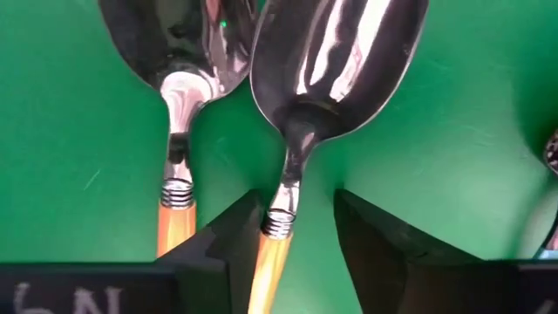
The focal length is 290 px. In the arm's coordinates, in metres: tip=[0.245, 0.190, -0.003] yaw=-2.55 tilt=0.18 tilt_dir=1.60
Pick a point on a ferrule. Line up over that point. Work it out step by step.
Ferrule: pixel (279, 221)
Spot straight below the gripper: (304, 203)
Offset right in the picture ≈ -0.008 m
Offset up in the picture ≈ 0.001 m
Picture right, in the arm's axes = (cos(yaw), sin(yaw)) = (cos(-2.55), sin(-2.55)) = (-0.830, -0.558)
Picture up, in the arm's axes = (-sin(yaw), cos(yaw)) = (0.558, -0.830)
Move = offset right × picture right + offset up × picture up = -0.008 × (-0.830, -0.558) + 0.001 × (0.558, -0.830) = (0.007, 0.004) m
Target = tip + move = (0.245, 0.190) + (0.007, 0.004) = (0.252, 0.194) m
Length of the move = √(0.007² + 0.004²) = 0.008 m
Already lined up (within 0.02 m)? 0.008 < 0.02, so yes
